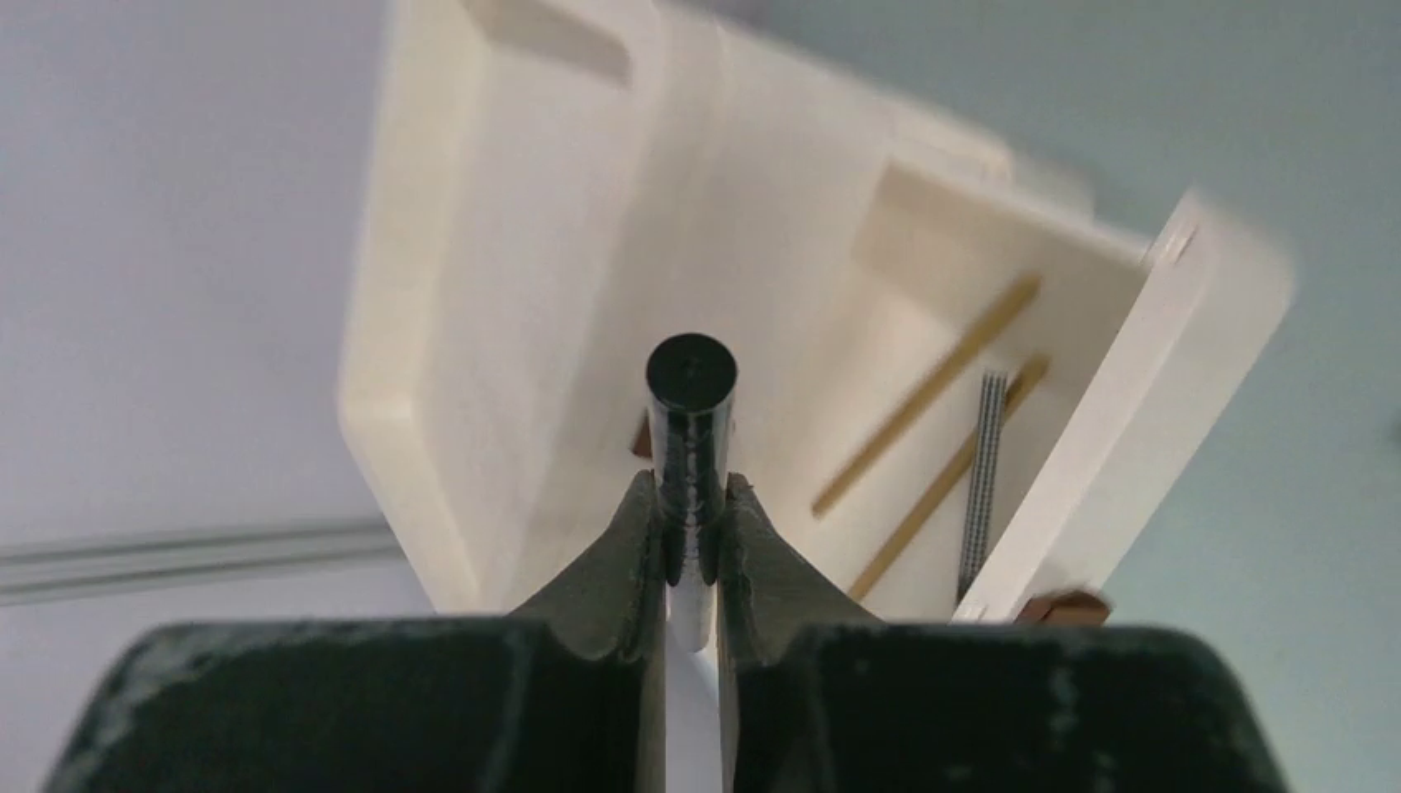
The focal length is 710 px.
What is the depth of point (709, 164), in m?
0.216
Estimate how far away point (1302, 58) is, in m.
0.278
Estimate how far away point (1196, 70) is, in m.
0.307
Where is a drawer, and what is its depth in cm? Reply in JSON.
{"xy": [645, 182], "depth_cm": 20.7}
